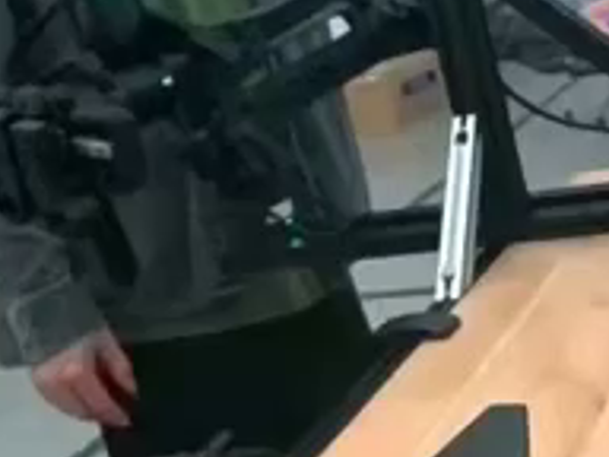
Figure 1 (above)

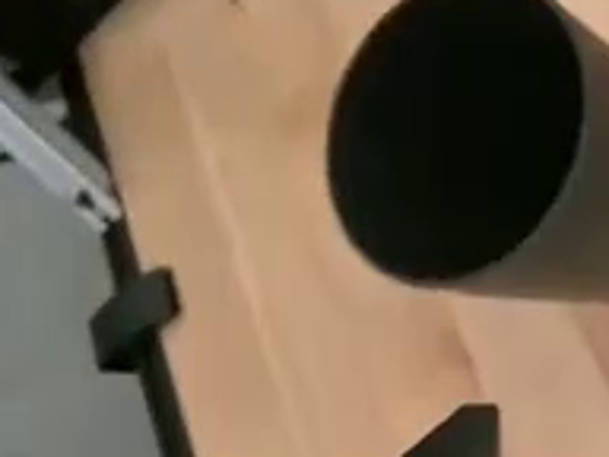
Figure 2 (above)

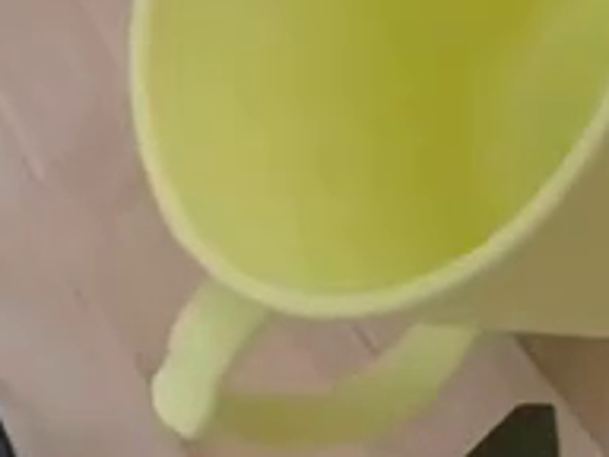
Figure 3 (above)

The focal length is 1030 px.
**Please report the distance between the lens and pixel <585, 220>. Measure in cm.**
Estimated at 11.4 centimetres.

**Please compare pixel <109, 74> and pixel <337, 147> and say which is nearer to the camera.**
That would be pixel <337, 147>.

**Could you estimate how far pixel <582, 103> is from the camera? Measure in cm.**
Depth: 18.6 centimetres.

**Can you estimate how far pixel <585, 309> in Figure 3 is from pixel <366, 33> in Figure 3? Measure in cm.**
Close to 6.3 centimetres.

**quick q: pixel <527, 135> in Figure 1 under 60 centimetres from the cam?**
no

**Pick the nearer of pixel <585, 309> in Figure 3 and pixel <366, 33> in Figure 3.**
Pixel <585, 309> in Figure 3 is the nearer one.

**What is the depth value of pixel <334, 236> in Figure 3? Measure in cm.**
I'd say 15.8 centimetres.

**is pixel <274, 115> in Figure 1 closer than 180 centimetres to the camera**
yes

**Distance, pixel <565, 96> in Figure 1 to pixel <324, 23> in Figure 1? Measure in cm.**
Close to 21.5 centimetres.

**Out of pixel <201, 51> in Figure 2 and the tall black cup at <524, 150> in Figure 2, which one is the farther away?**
Pixel <201, 51> in Figure 2 is further away.

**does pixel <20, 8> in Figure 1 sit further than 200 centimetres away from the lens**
no

